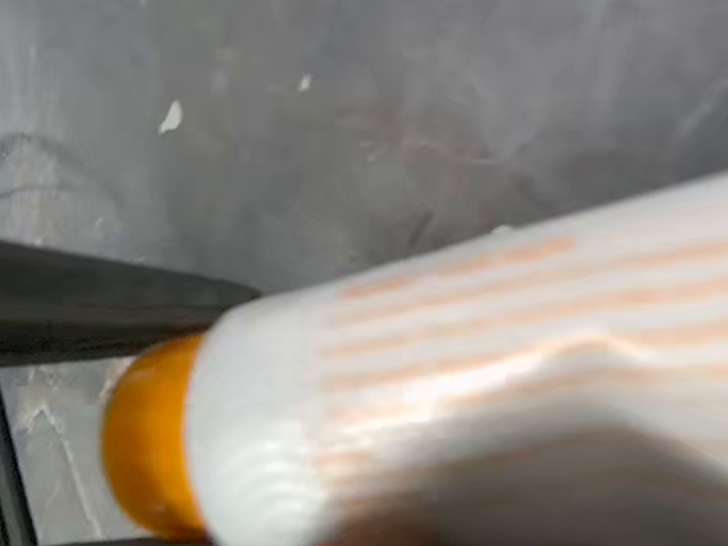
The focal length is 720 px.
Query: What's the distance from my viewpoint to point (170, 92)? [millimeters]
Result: Around 193 millimeters
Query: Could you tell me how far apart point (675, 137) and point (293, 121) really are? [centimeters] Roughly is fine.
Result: Around 8 centimeters
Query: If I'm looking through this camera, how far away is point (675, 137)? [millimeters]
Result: Around 86 millimeters
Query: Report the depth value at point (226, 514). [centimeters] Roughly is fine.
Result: Around 8 centimeters
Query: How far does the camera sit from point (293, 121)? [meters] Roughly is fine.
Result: Around 0.15 meters
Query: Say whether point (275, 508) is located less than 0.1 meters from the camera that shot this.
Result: Yes
